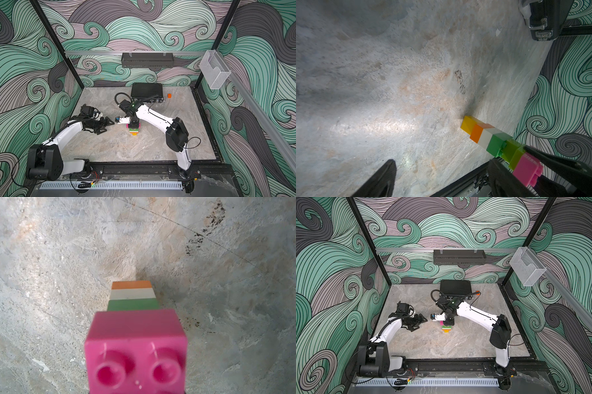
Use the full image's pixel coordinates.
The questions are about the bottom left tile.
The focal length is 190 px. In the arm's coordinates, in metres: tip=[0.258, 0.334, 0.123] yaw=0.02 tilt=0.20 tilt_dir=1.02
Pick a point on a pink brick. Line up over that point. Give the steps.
Pink brick: at (136, 365)
Where the gripper would land: (127, 298)
Gap right in the image ≈ -0.004 m
Gap up in the image ≈ 0.036 m, ignoring height (the point only appears below the landing spot because of the viewpoint)
Image right, in the arm's axes = (cos(yaw), sin(yaw)) = (cos(0.02), sin(0.02)) = (1.000, 0.020)
Image up, in the arm's axes = (-sin(yaw), cos(yaw)) = (-0.020, 1.000)
Move = gap right * image right + gap up * image up = -0.004 * (1.000, 0.020) + 0.036 * (-0.020, 1.000) = (-0.005, 0.036) m
Target = tip + move = (0.258, 0.334) + (-0.005, 0.036) = (0.253, 0.370) m
Length of the move = sqrt((-0.005)^2 + 0.036^2) = 0.036 m
Already lined up (within 0.02 m)? 0.036 >= 0.02, so no
